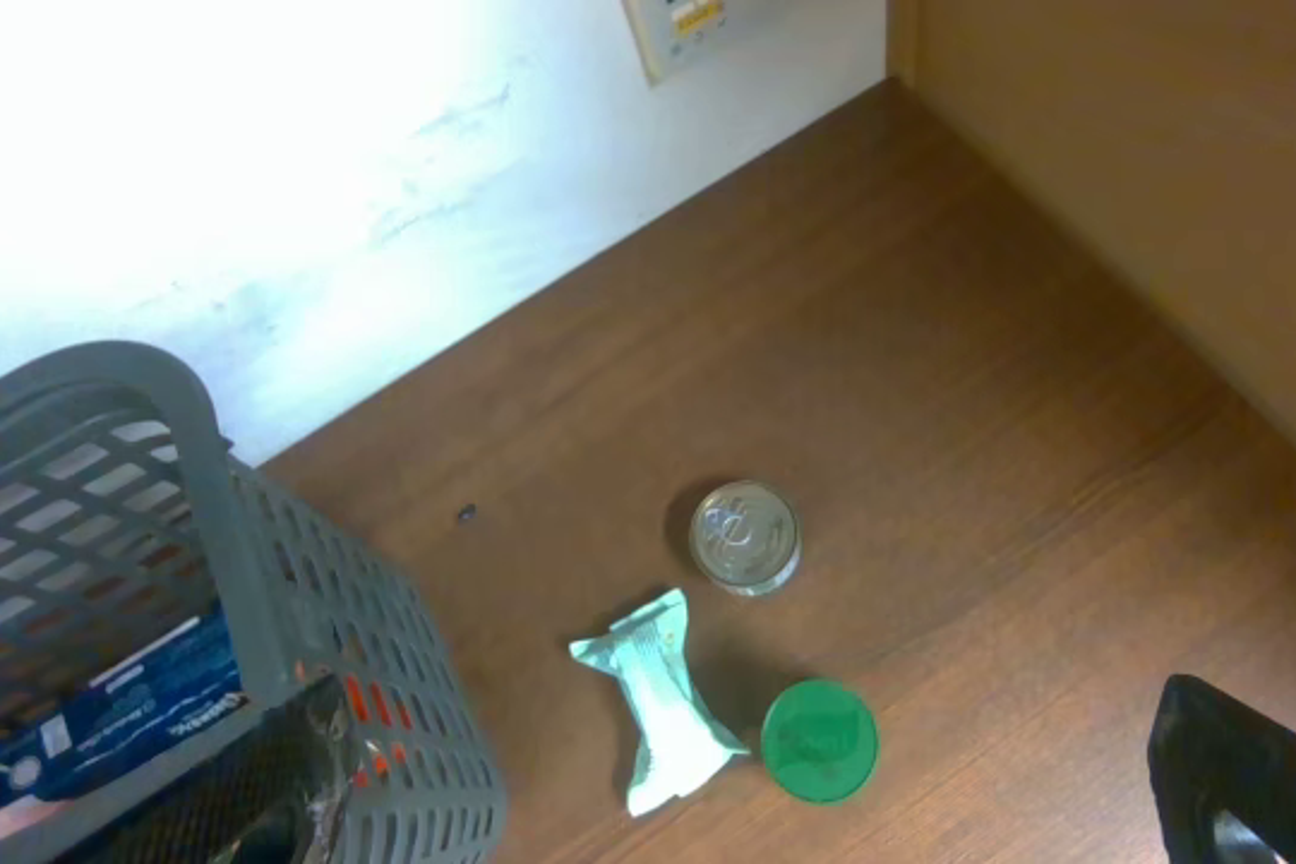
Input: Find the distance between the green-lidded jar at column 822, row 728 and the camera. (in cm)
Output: About 44 centimetres.
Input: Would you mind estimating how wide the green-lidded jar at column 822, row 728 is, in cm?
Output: About 6 centimetres.
